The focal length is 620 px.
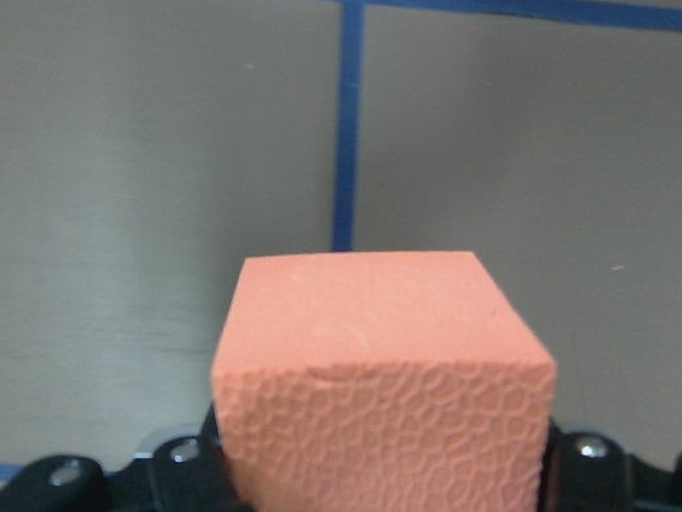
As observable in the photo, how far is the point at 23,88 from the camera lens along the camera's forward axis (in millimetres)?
259

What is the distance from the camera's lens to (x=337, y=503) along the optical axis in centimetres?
12.5

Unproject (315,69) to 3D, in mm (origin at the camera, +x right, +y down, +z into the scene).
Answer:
(-11, -80, 263)

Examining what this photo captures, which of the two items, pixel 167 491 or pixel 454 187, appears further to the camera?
pixel 454 187

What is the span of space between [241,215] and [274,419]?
0.171 m

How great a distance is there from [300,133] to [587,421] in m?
0.197

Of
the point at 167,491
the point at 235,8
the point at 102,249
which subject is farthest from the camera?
the point at 102,249

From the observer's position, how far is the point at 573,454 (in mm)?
110

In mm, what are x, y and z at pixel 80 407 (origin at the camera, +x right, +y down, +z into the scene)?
(-124, 72, 293)

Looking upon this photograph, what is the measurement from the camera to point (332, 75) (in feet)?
0.867

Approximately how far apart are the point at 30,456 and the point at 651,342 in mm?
304

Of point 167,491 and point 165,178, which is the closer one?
point 167,491

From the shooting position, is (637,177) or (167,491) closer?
(167,491)

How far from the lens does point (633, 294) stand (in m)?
0.293

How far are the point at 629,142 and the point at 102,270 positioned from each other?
245mm

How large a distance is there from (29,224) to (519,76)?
0.742 ft

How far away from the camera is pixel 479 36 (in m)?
0.264

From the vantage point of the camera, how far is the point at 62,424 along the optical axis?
29.4 cm

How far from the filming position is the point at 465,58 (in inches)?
10.45

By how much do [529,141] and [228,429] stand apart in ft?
0.685

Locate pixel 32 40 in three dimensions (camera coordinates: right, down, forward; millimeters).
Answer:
(-131, -91, 255)

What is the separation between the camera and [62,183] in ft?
0.882

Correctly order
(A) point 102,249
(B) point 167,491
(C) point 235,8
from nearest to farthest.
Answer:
(B) point 167,491
(C) point 235,8
(A) point 102,249
